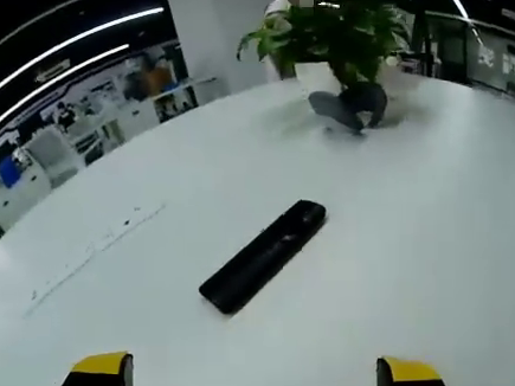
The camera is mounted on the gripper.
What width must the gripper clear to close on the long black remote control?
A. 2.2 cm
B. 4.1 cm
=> B. 4.1 cm
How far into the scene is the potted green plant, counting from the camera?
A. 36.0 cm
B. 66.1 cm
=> A. 36.0 cm
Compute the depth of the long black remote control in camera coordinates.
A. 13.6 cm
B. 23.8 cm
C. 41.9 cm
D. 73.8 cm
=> B. 23.8 cm
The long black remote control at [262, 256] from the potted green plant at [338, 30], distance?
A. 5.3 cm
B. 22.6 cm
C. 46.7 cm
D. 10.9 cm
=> C. 46.7 cm
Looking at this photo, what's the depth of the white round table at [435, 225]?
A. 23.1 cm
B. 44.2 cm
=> A. 23.1 cm
